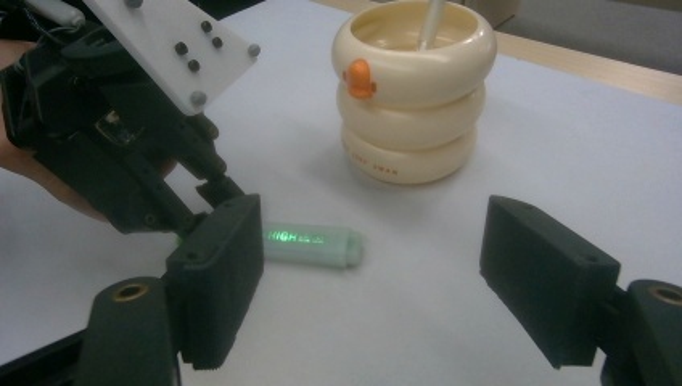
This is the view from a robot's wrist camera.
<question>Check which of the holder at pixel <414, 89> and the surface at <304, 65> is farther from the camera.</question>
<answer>surface at <304, 65></answer>
